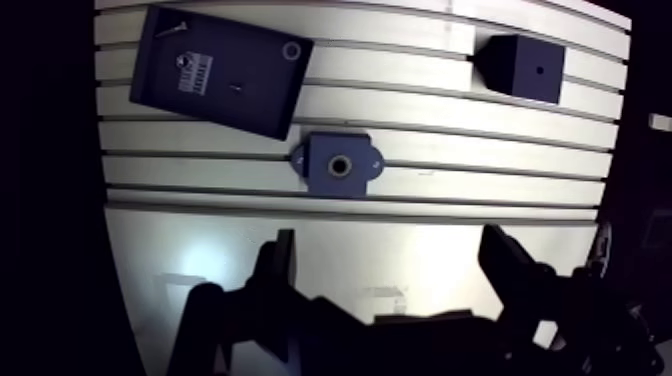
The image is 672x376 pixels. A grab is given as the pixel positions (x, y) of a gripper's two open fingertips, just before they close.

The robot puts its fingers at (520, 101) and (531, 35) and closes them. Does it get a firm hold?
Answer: Yes

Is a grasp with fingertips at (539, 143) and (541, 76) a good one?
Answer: No

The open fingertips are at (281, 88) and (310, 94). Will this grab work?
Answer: Yes

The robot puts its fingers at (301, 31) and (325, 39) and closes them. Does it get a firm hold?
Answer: No

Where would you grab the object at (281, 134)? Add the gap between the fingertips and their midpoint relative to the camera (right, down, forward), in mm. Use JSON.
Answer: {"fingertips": [[284, 86], [308, 93]], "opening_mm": 30, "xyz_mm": [-30, -123, 451]}

